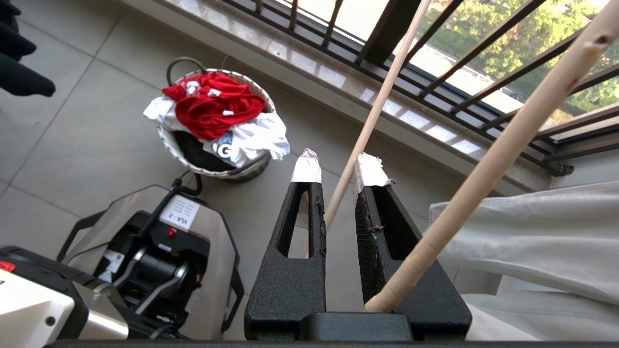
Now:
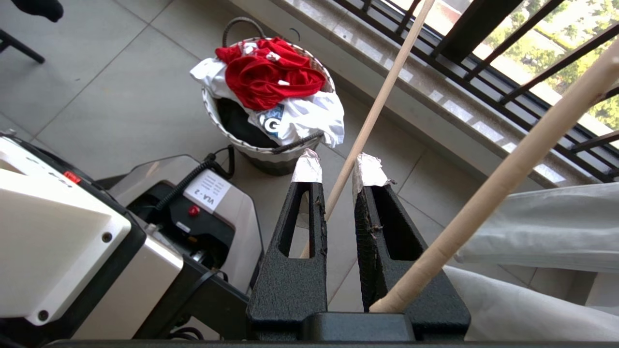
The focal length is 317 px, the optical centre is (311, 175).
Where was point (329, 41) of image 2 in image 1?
[266, 58]
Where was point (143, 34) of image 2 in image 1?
[91, 68]
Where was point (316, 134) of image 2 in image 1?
[263, 154]
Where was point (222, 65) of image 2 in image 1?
[171, 103]
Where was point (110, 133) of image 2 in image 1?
[81, 169]
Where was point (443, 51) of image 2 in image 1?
[366, 56]
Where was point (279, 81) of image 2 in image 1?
[224, 111]
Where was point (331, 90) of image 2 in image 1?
[272, 109]
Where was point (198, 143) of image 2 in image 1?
[164, 165]
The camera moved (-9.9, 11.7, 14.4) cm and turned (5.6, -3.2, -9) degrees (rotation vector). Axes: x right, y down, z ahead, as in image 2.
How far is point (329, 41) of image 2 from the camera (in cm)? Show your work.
Match in image 1: (266, 58)
Lens distortion: small
With the camera's turn undone = (266, 58) rotated by (-5.6, 3.2, 9) degrees = (301, 88)
Parallax in y = 88 - 41 = 47 px
Pixels from centre = 88 - 175 = -87 px
Depth = (focal length * move down - pixels from centre * move ahead) / parallax = (317 * 11.7 - (-87) * 14.4) / 47 = (3708.9 - (-1252.8)) / 47 = 4961.7 / 47 = 105.6 cm
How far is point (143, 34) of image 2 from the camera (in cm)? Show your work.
Match in image 1: (91, 68)
Lens distortion: small
With the camera's turn undone = (91, 68) rotated by (-5.6, 3.2, 9) degrees = (138, 75)
Parallax in y = 75 - 34 = 41 px
Pixels from centre = 75 - 175 = -100 px
Depth = (focal length * move down - pixels from centre * move ahead) / parallax = (317 * 11.7 - (-100) * 14.4) / 41 = (3708.9 - (-1440)) / 41 = 5148.9 / 41 = 125.6 cm
